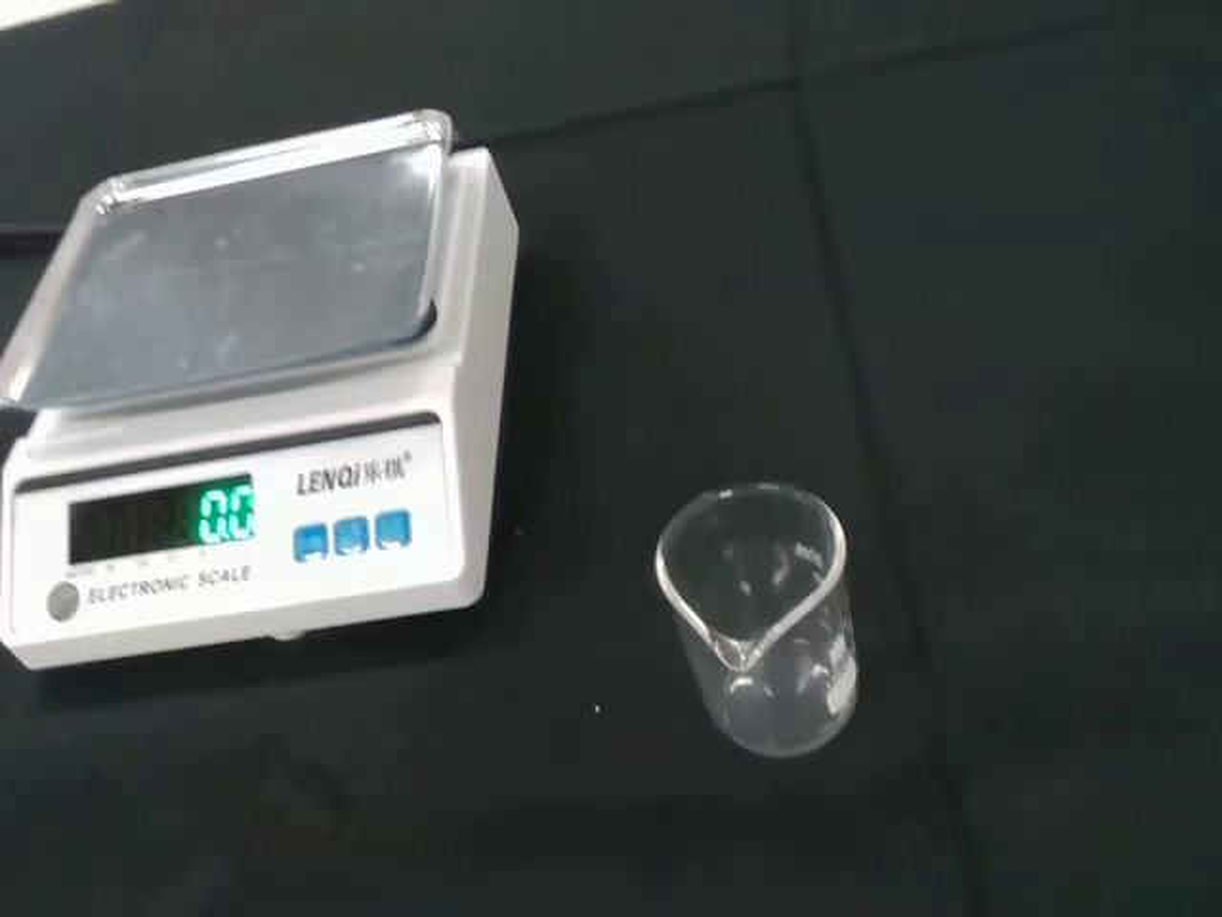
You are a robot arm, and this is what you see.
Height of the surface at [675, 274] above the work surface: 0.000 m
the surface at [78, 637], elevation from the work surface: 0.018 m
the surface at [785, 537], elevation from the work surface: 0.056 m
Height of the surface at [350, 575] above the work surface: 0.024 m
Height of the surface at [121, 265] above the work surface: 0.067 m
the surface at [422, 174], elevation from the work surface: 0.069 m
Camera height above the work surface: 0.335 m
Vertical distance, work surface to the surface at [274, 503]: 0.037 m
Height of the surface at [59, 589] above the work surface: 0.027 m
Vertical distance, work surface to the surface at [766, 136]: 0.000 m
